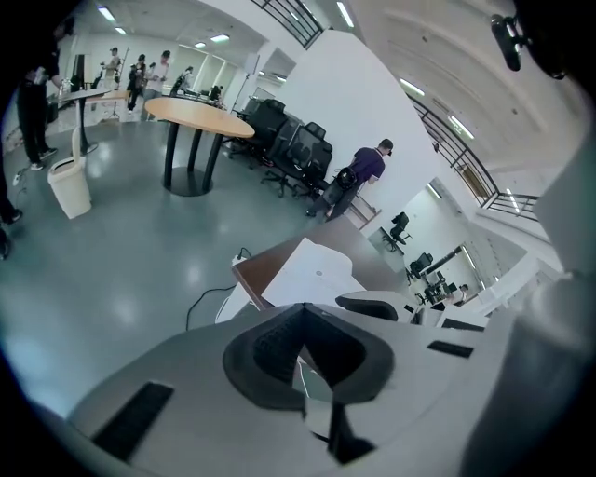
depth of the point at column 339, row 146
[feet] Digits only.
8.0
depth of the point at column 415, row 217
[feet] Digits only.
13.5
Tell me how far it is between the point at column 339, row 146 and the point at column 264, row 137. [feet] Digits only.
4.7
